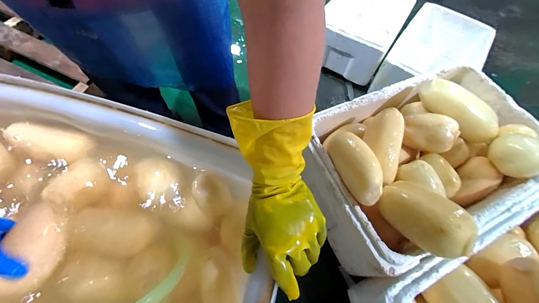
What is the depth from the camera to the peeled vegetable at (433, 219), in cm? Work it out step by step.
Edge pixels: (381, 196), (474, 243)
Real size parallel to the image plane ≈ 15.2 cm
Size in pixels = √((474 − 381)² + (243 − 196)²) = 104 px
Focal length ≈ 240 px
Distance from the camera = focal length × real size ÷ size in pixels = 240 × 15.2 ÷ 104 = 35.1 cm
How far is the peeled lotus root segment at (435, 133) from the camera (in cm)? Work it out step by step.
Edge pixels: (404, 133), (460, 133)
Real size parallel to the image plane ≈ 11.0 cm
Size in pixels = 460 − 404 = 56 px
Distance from the camera = focal length × real size ÷ size in pixels = 240 × 11.0 ÷ 56 = 47.1 cm
